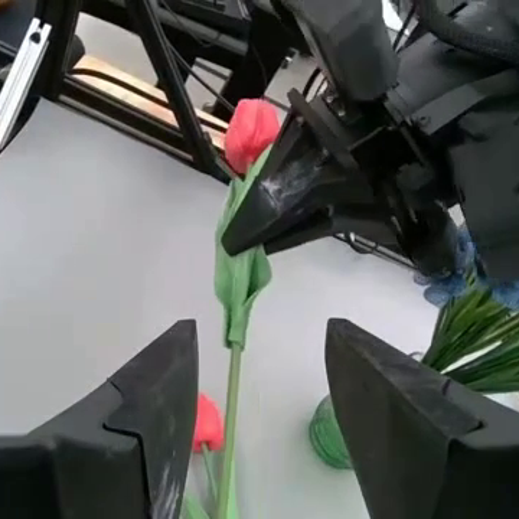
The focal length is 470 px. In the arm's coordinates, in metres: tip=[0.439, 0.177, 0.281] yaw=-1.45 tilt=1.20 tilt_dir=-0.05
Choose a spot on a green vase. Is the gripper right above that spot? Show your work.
Green vase: at (325, 437)
Spot straight below the gripper: below the image
Gap right in the image ≈ 0.203 m
Gap up in the image ≈ 0.126 m
Image right, in the arm's axes = (cos(yaw), sin(yaw)) = (cos(-1.45), sin(-1.45)) = (0.121, -0.993)
Image up, in the arm's axes = (-sin(yaw), cos(yaw)) = (0.993, 0.121)
Move = gap right × image right + gap up × image up = 0.203 × (0.121, -0.993) + 0.126 × (0.993, 0.121) = (0.150, -0.186) m
New position = tip + move = (0.439, 0.177) + (0.150, -0.186) = (0.589, -0.009) m
Length of the move = √(0.150² + (-0.186)²) = 0.239 m
Lined up (within 0.02 m)? 0.239 ≥ 0.02, so no
